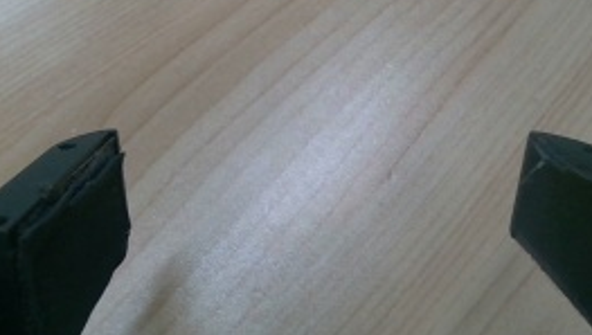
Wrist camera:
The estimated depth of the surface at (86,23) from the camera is 16.1 cm.
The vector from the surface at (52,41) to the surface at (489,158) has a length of 14.2 cm.
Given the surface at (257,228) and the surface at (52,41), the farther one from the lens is the surface at (52,41).
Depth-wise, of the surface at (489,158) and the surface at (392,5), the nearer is the surface at (489,158).
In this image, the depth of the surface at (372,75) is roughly 15.6 cm.
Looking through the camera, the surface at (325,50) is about 16.0 cm away.
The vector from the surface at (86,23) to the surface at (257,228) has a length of 9.3 cm.
